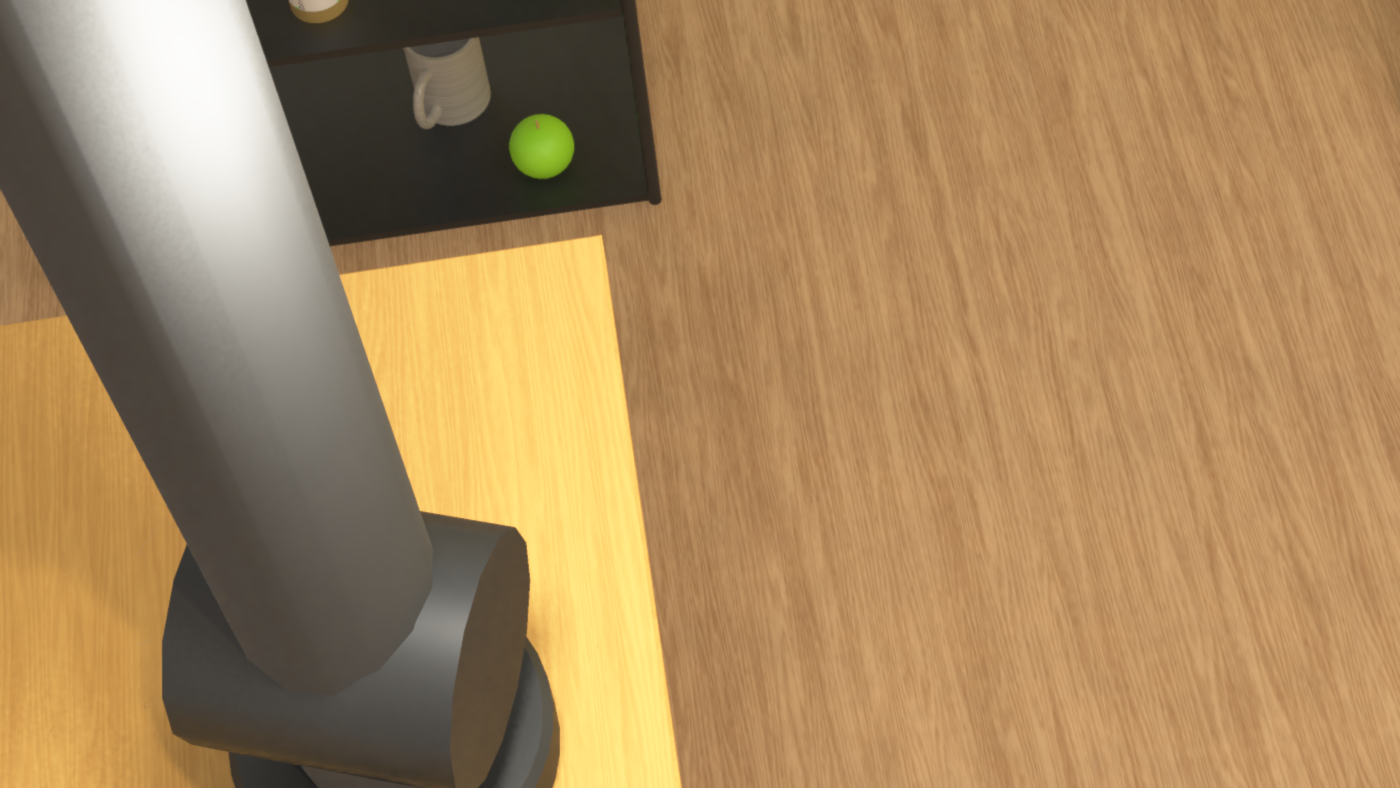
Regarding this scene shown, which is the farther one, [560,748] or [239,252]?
[560,748]

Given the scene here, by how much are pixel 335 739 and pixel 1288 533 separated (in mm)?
1303

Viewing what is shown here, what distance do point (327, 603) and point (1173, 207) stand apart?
4.995ft

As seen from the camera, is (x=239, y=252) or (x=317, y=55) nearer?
(x=239, y=252)

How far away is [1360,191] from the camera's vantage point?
2.251 m

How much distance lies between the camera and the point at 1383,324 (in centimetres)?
217.3

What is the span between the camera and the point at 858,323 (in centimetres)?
221.0

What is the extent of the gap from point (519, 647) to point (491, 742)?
0.044m

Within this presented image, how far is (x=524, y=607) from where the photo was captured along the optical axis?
100.9 cm

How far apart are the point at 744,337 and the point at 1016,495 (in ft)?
0.958

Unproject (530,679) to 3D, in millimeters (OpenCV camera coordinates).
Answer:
(-74, 124, 1056)

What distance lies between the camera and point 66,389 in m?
1.193

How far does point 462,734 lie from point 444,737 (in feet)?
0.058

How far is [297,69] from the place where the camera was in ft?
7.868

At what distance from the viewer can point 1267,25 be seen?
2.361 metres

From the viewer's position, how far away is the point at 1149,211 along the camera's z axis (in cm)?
225.4

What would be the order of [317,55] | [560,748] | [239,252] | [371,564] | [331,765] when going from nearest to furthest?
[239,252] → [371,564] → [331,765] → [560,748] → [317,55]

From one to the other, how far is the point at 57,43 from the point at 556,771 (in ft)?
1.764

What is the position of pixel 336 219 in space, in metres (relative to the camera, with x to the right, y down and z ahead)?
(-0.345, -0.165, 2.298)

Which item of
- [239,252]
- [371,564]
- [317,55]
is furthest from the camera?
[317,55]

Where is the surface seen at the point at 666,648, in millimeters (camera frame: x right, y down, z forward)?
(-28, 215, 2051)

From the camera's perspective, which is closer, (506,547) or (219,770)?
(506,547)

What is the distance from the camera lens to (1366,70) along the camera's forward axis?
7.624ft
